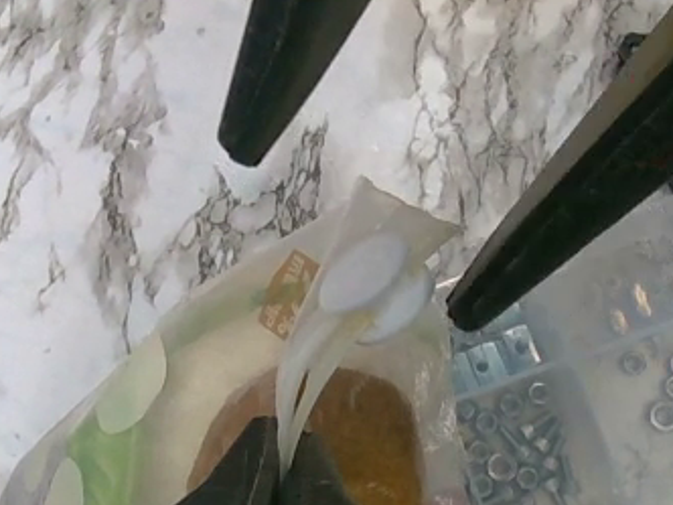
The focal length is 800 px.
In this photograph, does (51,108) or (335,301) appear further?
(51,108)

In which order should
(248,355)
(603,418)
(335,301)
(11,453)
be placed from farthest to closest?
(11,453)
(603,418)
(248,355)
(335,301)

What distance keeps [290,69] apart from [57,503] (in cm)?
14.7

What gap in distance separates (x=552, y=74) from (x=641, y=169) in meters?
0.317

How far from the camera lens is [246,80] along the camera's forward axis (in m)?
0.103

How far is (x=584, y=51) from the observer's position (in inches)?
15.37

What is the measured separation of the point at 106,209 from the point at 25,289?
5.6 cm

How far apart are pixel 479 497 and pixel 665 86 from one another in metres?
0.289

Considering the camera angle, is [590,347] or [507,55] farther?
[507,55]

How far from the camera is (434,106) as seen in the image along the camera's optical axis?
1.285ft

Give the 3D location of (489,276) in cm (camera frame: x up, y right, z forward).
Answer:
(-0.3, 2.0, 10.7)

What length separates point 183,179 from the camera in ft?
1.299

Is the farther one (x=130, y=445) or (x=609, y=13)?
(x=609, y=13)

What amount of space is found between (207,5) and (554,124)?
0.182 meters

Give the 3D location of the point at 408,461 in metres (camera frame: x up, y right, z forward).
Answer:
(-0.046, 0.016, 0.171)

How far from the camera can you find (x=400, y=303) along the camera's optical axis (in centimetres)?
12.0

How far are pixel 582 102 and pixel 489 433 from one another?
0.527ft

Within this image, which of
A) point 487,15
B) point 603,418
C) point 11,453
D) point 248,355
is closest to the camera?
point 248,355

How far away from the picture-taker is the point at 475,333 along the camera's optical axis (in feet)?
1.170

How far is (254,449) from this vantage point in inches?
4.94

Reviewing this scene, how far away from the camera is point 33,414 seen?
375mm

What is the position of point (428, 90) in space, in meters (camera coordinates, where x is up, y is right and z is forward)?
(0.076, 0.044, 0.394)

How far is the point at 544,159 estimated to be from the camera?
380 mm
